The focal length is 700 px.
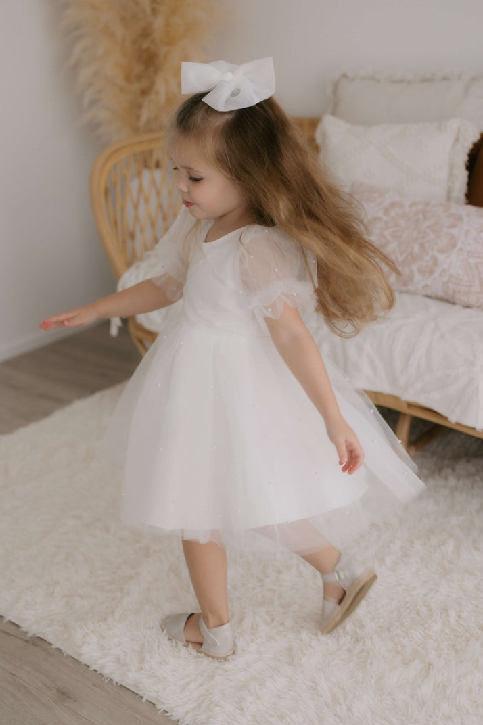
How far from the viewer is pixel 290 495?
41.7 inches

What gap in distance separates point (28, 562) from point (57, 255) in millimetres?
1498

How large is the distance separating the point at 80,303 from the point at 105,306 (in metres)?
1.61

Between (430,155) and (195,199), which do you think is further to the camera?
(430,155)

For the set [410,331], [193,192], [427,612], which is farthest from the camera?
[410,331]

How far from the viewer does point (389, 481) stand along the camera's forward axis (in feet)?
3.82

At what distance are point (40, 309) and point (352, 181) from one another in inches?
51.9

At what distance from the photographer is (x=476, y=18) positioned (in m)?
1.94

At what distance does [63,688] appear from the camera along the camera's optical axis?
1.13 m

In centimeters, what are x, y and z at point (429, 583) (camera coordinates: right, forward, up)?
(35, 131, -42)

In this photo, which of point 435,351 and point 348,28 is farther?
point 348,28

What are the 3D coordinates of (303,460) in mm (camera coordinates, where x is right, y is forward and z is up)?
(96, 1083, -152)

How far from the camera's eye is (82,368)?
2.38 meters

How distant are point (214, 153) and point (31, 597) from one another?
874 millimetres

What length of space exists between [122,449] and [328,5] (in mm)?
1656

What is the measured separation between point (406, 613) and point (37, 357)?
5.56 feet

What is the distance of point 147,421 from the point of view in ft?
3.67

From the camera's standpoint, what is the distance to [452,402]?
141cm

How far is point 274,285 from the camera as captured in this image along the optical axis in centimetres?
100

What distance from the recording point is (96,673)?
115 centimetres

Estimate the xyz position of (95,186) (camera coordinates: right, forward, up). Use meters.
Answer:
(-0.42, 2.00, 0.51)

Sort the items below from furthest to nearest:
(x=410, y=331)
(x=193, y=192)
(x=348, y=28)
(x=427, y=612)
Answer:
(x=348, y=28), (x=410, y=331), (x=427, y=612), (x=193, y=192)
